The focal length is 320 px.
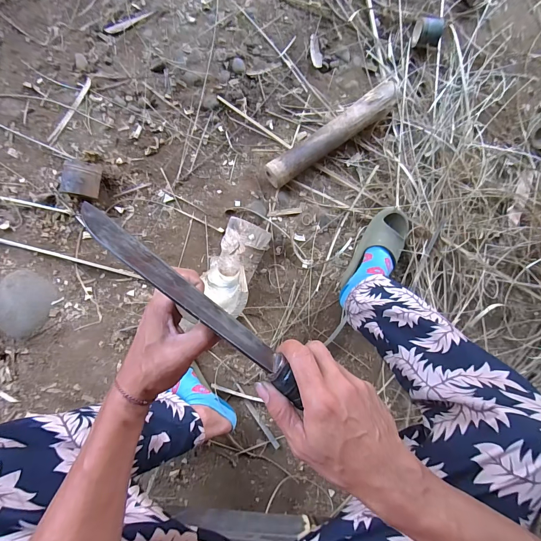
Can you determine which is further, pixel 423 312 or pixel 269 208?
pixel 269 208

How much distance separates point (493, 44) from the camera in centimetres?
85.0

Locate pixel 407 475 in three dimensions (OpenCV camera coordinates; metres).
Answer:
(0.108, 0.160, 0.247)

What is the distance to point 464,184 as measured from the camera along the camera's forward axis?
80.5 cm

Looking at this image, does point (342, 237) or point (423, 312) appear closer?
point (423, 312)

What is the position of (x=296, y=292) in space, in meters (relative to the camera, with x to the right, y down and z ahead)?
(0.066, 0.055, 0.786)

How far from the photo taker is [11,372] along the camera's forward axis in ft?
2.286

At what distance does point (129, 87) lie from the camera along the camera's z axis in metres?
0.761

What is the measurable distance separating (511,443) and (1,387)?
3.035 ft

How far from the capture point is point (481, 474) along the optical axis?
36.3 cm

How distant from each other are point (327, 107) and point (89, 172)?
23.42 inches

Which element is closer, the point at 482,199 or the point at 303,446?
the point at 303,446

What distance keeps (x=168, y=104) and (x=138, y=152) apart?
140 millimetres

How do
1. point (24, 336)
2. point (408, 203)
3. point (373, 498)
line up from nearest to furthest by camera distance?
point (373, 498)
point (24, 336)
point (408, 203)

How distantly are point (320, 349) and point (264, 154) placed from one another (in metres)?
0.626

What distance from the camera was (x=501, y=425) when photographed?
0.373 meters

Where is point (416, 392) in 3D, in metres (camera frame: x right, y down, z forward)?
(0.222, 0.185, 0.479)

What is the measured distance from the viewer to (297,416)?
26.7 centimetres

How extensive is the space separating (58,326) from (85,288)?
99mm

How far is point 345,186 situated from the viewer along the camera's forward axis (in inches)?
32.18

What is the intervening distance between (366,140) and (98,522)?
0.873 metres

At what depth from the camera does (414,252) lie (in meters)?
0.809

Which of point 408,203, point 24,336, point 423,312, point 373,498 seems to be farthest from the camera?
point 408,203
